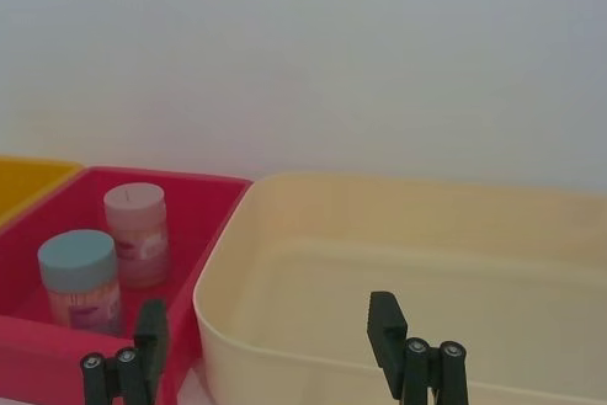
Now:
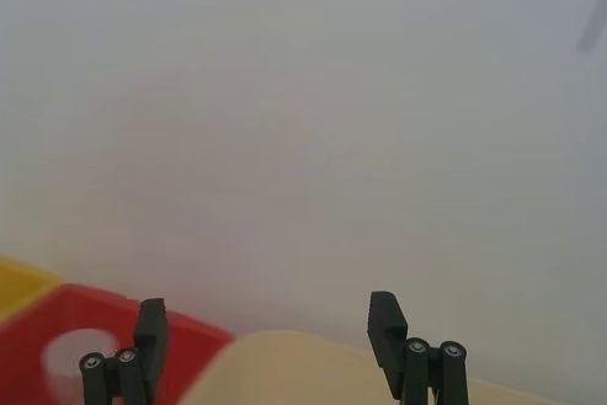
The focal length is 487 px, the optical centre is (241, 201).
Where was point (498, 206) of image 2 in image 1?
[493, 41]
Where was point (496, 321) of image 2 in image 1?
[493, 141]
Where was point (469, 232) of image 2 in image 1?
[472, 67]
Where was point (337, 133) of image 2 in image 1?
out of view
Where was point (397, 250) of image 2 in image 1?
[414, 92]
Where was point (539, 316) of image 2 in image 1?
[525, 130]
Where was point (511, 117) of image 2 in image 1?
out of view
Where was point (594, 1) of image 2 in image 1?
out of view
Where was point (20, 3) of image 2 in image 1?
out of view
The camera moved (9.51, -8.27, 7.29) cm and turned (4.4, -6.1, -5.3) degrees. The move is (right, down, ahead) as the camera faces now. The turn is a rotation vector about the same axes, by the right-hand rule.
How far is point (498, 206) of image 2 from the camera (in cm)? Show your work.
Match in image 1: (493, 41)
Lens distortion: small
Without the rotation = (493, 41) rotated by (-4.4, 6.1, 5.3) degrees = (570, 100)
Shift in y = 100 − 206 = -106 px
Pixels from centre = 100 − 201 = -101 px
Depth = (focal length × move down − pixels from centre × move ahead) ÷ shift = (487 × (-8.27) − (-101) × 7.29) ÷ (-106) = (-4027.49 − (-736.29)) ÷ (-106) = -3291.2 ÷ (-106) = 31.0 cm
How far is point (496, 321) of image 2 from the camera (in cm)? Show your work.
Match in image 1: (493, 141)
Lens distortion: small
Without the rotation = (493, 141) rotated by (-4.4, 6.1, 5.3) degrees = (564, 203)
Shift in y = 203 − 321 = -118 px
Pixels from centre = 203 − 201 = 2 px
Depth = (focal length × move down − pixels from centre × move ahead) ÷ shift = (487 × (-8.27) − 2 × 7.29) ÷ (-118) = (-4027.49 − 14.58) ÷ (-118) = -4042.07 ÷ (-118) = 34.3 cm
